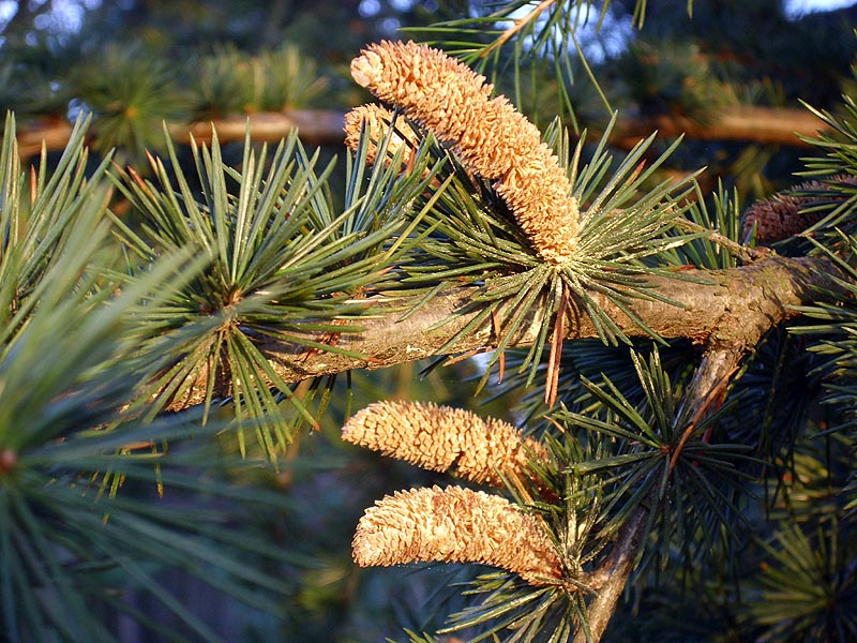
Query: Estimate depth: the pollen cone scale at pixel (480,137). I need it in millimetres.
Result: ~193 mm
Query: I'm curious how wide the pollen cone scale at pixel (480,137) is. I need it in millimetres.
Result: ~12 mm
